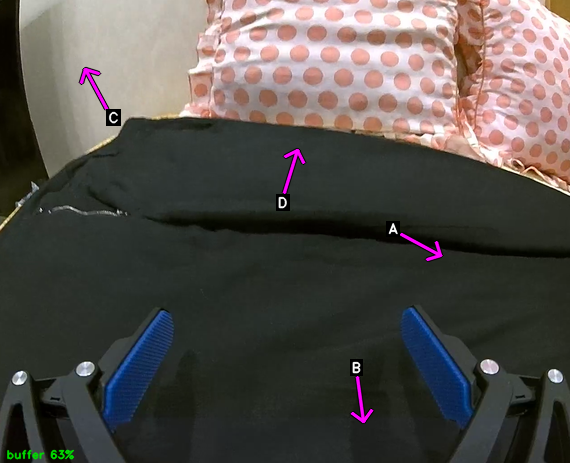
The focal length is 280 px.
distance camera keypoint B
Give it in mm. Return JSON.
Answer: {"answer_mm": 101}
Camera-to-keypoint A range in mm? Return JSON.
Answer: {"answer_mm": 182}
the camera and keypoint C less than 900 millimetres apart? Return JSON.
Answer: {"answer": true}
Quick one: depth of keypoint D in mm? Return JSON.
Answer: {"answer_mm": 301}
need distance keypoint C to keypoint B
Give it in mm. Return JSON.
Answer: {"answer_mm": 842}
